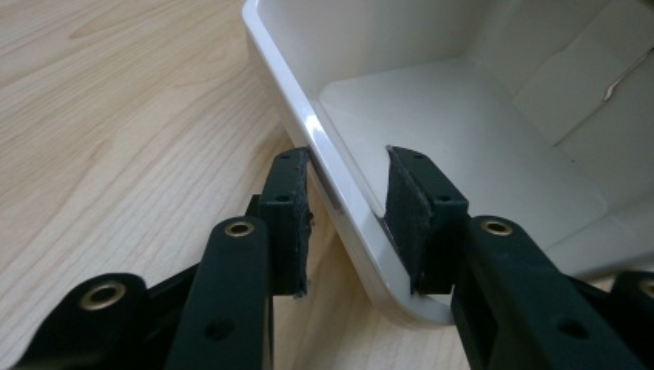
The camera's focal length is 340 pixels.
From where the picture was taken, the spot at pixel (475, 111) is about 22.1 centimeters away.
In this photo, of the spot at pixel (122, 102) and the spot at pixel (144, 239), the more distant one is the spot at pixel (122, 102).
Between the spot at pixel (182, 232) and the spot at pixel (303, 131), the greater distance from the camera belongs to the spot at pixel (182, 232).
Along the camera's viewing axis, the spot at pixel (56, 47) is 18.1 centimeters out.
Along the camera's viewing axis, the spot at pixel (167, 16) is 21.3 centimeters out.
